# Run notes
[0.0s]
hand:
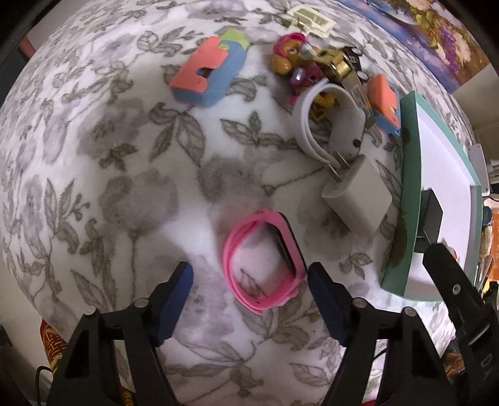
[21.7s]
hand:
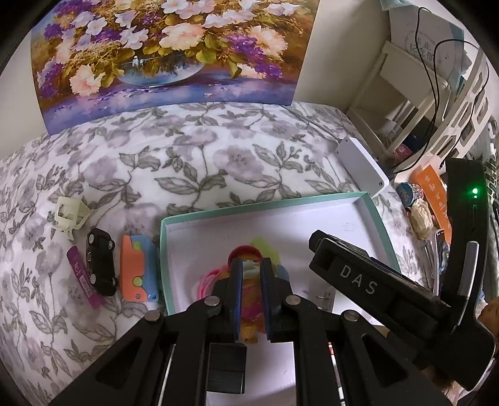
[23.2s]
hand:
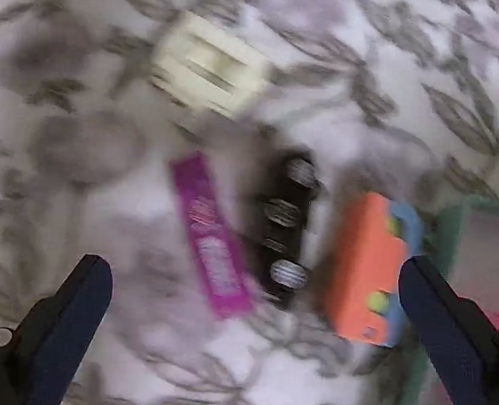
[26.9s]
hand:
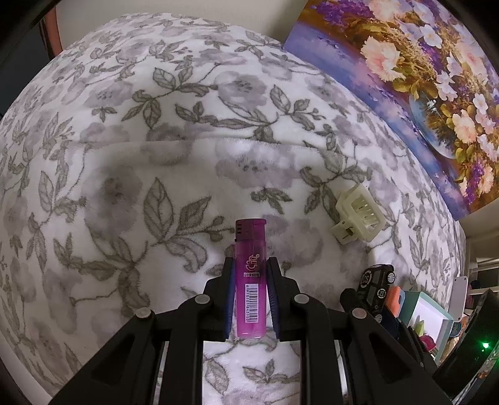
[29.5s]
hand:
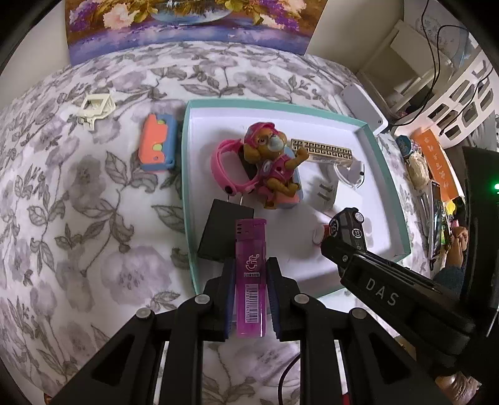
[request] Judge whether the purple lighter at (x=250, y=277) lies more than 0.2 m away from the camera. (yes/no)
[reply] No
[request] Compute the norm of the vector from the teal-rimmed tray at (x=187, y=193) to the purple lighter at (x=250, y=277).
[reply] About 0.099 m, straight-line.
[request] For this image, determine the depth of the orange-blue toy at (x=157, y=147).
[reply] That's 0.175 m.
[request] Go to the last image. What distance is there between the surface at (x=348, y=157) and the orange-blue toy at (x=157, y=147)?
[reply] About 0.217 m apart.
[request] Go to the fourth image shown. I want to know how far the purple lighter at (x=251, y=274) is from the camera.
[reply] I'd say 0.115 m.
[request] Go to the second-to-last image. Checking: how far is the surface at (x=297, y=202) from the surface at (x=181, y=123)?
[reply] Close to 0.135 m.
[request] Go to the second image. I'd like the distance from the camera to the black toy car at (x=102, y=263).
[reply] Looks like 0.154 m.
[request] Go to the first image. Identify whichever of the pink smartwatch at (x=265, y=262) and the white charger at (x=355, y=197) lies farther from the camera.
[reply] The pink smartwatch is more distant.
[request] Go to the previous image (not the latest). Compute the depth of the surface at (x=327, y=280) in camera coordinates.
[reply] It's 0.162 m away.
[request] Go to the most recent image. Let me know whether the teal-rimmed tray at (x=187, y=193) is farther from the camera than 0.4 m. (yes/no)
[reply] No
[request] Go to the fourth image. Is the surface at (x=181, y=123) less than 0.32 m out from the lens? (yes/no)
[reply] Yes
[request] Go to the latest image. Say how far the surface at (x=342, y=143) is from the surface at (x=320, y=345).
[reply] Straight line: 0.293 m.
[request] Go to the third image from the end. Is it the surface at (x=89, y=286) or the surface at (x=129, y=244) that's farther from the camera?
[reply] The farther one is the surface at (x=129, y=244).
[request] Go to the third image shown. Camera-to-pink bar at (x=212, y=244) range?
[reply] I'd say 0.172 m.
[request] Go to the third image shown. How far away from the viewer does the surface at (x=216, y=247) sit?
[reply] 0.171 m.
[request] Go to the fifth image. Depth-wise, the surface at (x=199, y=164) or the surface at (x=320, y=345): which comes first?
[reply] The surface at (x=320, y=345) is in front.
